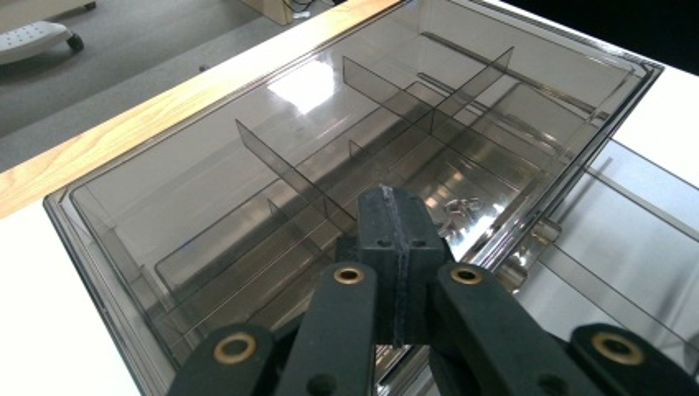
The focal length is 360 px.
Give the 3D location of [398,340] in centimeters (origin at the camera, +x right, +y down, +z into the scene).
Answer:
(1.1, 3.4, 8.5)

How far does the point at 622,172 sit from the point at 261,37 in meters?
1.49

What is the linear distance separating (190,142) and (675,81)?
0.40 metres

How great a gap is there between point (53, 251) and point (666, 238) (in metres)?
0.40

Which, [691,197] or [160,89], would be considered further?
[160,89]

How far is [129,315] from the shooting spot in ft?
0.34

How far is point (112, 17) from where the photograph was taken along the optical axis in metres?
1.59

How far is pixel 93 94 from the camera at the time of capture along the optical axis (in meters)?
1.29

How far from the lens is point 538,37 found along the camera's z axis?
189 millimetres

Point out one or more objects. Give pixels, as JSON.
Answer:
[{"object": "divider grid", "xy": [363, 134]}]

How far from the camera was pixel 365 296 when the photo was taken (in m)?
0.07

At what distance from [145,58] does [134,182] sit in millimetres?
1545

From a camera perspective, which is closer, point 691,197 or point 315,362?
point 315,362

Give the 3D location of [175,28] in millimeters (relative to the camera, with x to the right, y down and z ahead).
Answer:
(-750, -728, 1527)

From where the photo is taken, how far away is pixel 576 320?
19.9 cm

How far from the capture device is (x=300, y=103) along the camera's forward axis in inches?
7.91

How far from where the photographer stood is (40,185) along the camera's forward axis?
0.947 feet

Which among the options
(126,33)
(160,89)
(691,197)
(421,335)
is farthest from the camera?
(126,33)
